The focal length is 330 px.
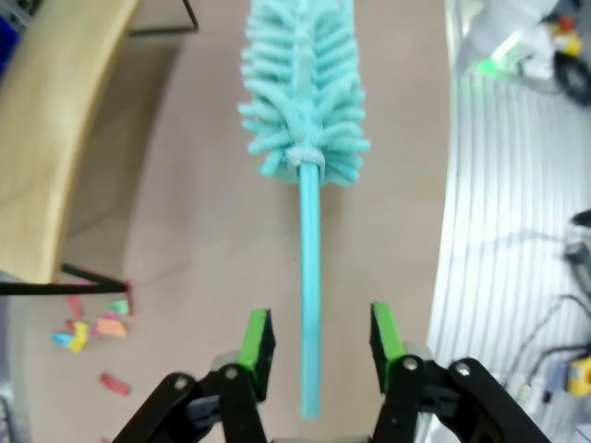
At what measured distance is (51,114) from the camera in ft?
0.88

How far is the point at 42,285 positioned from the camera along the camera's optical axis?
0.23 m

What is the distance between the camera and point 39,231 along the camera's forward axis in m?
0.25

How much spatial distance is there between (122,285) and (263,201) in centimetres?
21.6

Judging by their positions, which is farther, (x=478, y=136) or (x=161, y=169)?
(x=478, y=136)

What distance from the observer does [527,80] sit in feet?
1.84

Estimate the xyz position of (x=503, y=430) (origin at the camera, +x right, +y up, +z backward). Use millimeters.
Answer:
(54, -54, -65)

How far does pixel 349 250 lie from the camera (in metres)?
0.40

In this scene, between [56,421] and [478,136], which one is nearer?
[56,421]

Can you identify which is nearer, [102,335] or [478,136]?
[102,335]

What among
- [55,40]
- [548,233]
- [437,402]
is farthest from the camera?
[548,233]

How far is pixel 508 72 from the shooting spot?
0.57 meters

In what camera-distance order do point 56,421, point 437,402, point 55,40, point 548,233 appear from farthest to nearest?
point 548,233, point 56,421, point 55,40, point 437,402

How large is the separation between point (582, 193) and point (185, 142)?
2.571 feet

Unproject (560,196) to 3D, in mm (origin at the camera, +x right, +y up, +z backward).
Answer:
(541, 64, -544)

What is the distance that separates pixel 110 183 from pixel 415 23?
20.77 inches

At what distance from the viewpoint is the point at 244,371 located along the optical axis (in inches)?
4.00

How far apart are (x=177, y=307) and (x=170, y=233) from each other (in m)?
0.10

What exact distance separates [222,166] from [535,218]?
1.888 feet

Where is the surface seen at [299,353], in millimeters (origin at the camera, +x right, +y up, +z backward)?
(0, -154, -391)

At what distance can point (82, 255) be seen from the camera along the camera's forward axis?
0.41m

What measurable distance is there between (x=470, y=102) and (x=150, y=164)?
59.1 centimetres

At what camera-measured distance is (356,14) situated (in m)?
0.45
